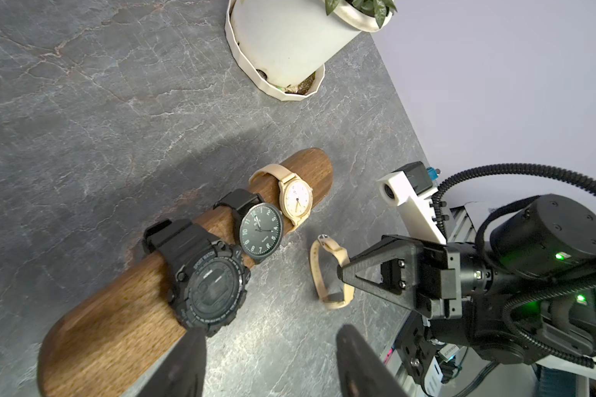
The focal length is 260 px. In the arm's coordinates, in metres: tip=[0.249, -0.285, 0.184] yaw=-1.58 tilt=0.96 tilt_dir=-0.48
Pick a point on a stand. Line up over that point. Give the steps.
Stand: pixel (117, 326)
Where the gripper would land: (162, 315)
Error right in the picture ~ -0.041 m
Error up in the picture ~ 0.000 m
Picture right, in the arm's axes = (cos(yaw), sin(yaw)) = (cos(-1.58), sin(-1.58)) = (-0.009, -1.000)
Picture up, in the arm's axes = (-sin(yaw), cos(yaw)) = (1.000, -0.009)
Move = error right * picture right + error up * picture up = -0.041 * (-0.009, -1.000) + 0.000 * (1.000, -0.009) = (0.000, 0.041) m
Goal = tip + move = (0.249, -0.285) + (0.000, 0.041) = (0.249, -0.244) m
Length of the move = sqrt(0.000**2 + 0.041**2) = 0.041 m
Lined up already (within 0.02 m)? 0.041 >= 0.02, so no
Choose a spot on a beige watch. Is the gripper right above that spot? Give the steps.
Beige watch: pixel (295, 201)
Where the gripper would land: (162, 315)
Error right in the picture ~ 0.075 m
Error up in the picture ~ 0.085 m
Picture right, in the arm's axes = (cos(yaw), sin(yaw)) = (cos(-1.58), sin(-1.58)) = (-0.009, -1.000)
Picture up, in the arm's axes = (-sin(yaw), cos(yaw)) = (1.000, -0.009)
Move = error right * picture right + error up * picture up = 0.075 * (-0.009, -1.000) + 0.085 * (1.000, -0.009) = (0.084, -0.076) m
Goal = tip + move = (0.249, -0.285) + (0.084, -0.076) = (0.333, -0.361) m
Length of the move = sqrt(0.084**2 + (-0.076)**2) = 0.113 m
Lined up (within 0.02 m)? 0.113 >= 0.02, so no
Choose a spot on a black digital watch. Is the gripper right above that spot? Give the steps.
Black digital watch: pixel (210, 283)
Where the gripper would land: (162, 315)
Error right in the picture ~ 0.004 m
Error up in the picture ~ 0.021 m
Picture right, in the arm's axes = (cos(yaw), sin(yaw)) = (cos(-1.58), sin(-1.58)) = (-0.009, -1.000)
Picture up, in the arm's axes = (-sin(yaw), cos(yaw)) = (1.000, -0.009)
Move = error right * picture right + error up * picture up = 0.004 * (-0.009, -1.000) + 0.021 * (1.000, -0.009) = (0.021, -0.004) m
Goal = tip + move = (0.249, -0.285) + (0.021, -0.004) = (0.270, -0.289) m
Length of the move = sqrt(0.021**2 + (-0.004)**2) = 0.021 m
Lined up (within 0.02 m)? 0.021 >= 0.02, so no
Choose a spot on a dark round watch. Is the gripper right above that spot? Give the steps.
Dark round watch: pixel (260, 229)
Where the gripper would land: (162, 315)
Error right in the picture ~ 0.042 m
Error up in the picture ~ 0.058 m
Picture right, in the arm's axes = (cos(yaw), sin(yaw)) = (cos(-1.58), sin(-1.58)) = (-0.009, -1.000)
Picture up, in the arm's axes = (-sin(yaw), cos(yaw)) = (1.000, -0.009)
Move = error right * picture right + error up * picture up = 0.042 * (-0.009, -1.000) + 0.058 * (1.000, -0.009) = (0.058, -0.043) m
Goal = tip + move = (0.249, -0.285) + (0.058, -0.043) = (0.307, -0.328) m
Length of the move = sqrt(0.058**2 + (-0.043)**2) = 0.072 m
Lined up (within 0.02 m)? 0.072 >= 0.02, so no
